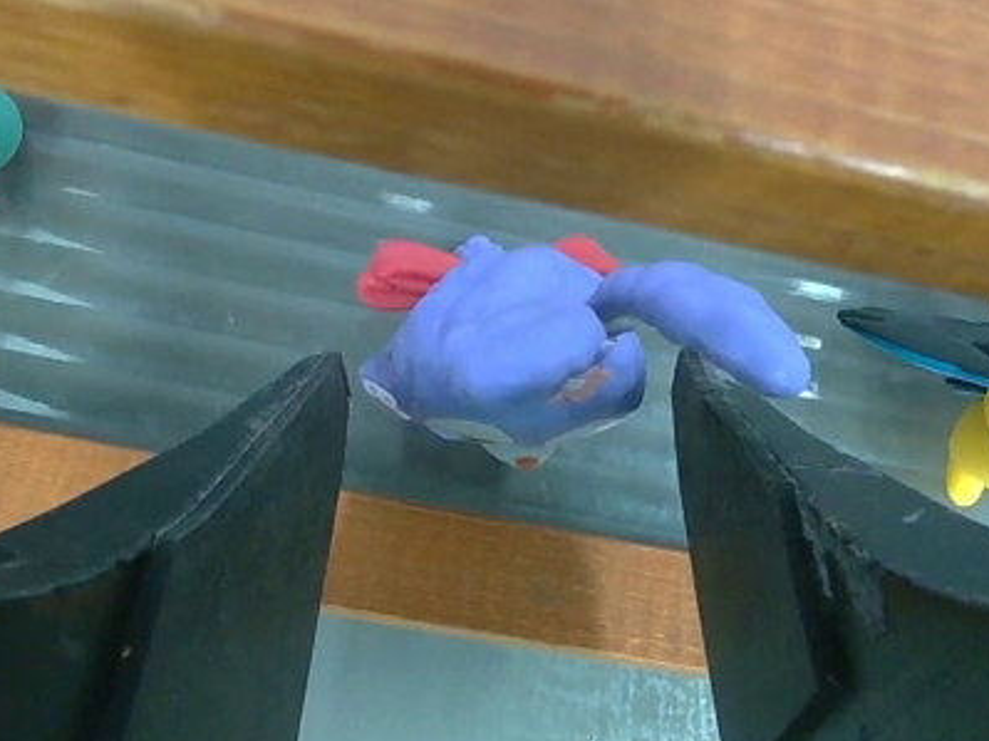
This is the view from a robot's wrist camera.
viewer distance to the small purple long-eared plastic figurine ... 122 millimeters
